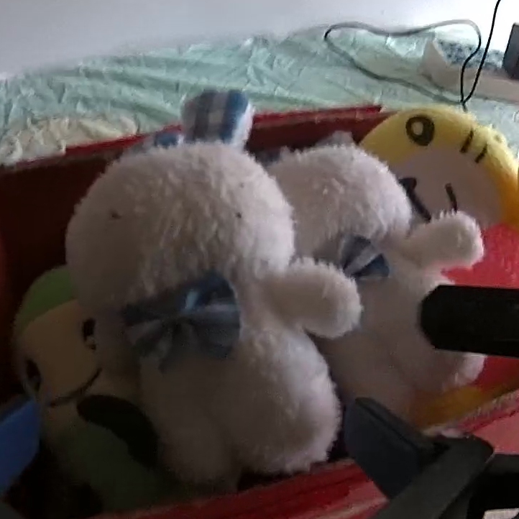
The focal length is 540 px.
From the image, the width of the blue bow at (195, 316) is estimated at 0.021m.
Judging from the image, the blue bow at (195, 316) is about 0.037m long.
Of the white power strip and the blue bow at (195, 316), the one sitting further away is the white power strip.
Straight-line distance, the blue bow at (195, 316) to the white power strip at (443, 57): 0.567m.
